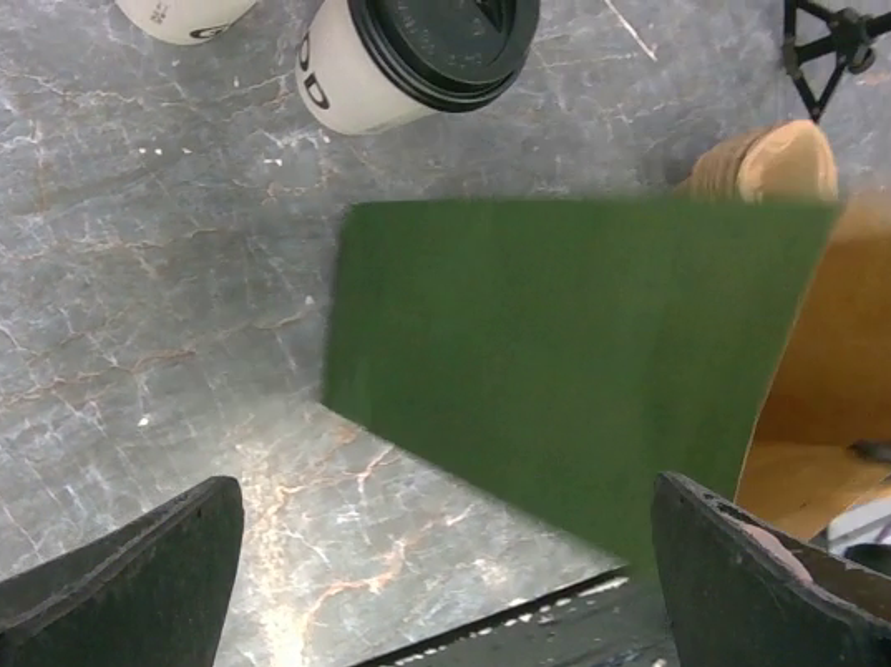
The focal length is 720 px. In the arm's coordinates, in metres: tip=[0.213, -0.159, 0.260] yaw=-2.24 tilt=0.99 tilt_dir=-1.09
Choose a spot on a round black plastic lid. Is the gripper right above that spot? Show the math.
Round black plastic lid: pixel (410, 50)
Spot straight below the gripper: (184, 430)
Gap right in the picture ≈ 0.065 m
Gap up in the picture ≈ 0.160 m
Picture right, in the arm's axes = (cos(yaw), sin(yaw)) = (cos(-2.24), sin(-2.24)) = (-0.620, -0.784)
Picture up, in the arm's axes = (-sin(yaw), cos(yaw)) = (0.784, -0.620)
Move = gap right × picture right + gap up × picture up = 0.065 × (-0.620, -0.784) + 0.160 × (0.784, -0.620) = (0.085, -0.150) m
New position = tip + move = (0.213, -0.159) + (0.085, -0.150) = (0.298, -0.309) m
Length of the move = √(0.085² + (-0.150)²) = 0.172 m
Lined up (within 0.02 m)? 0.172 ≥ 0.02, so no
